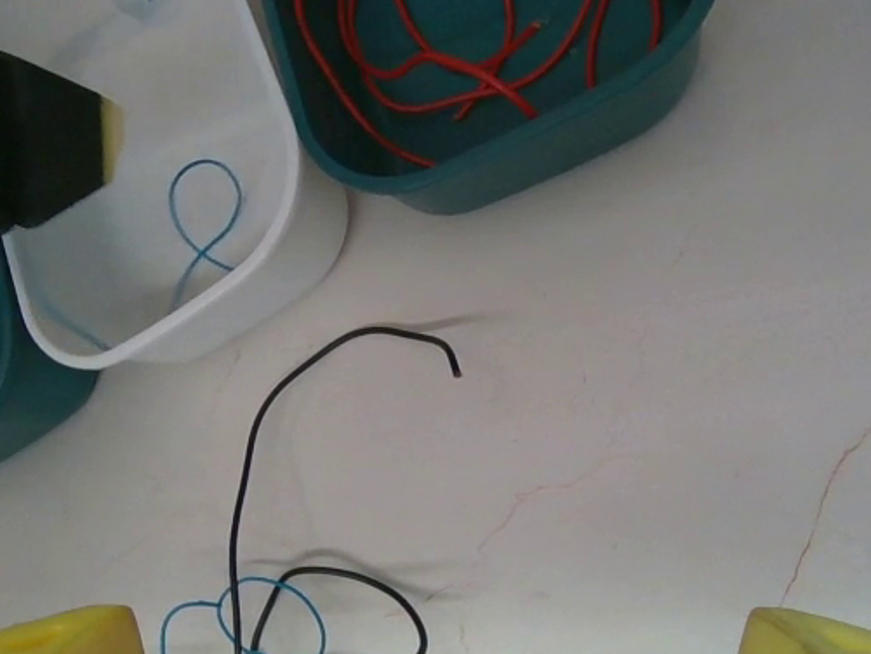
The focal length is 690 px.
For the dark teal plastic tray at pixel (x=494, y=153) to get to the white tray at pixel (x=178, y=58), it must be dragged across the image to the left.
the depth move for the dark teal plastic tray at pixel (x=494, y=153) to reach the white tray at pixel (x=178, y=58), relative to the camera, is farther
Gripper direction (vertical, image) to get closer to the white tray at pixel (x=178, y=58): up.
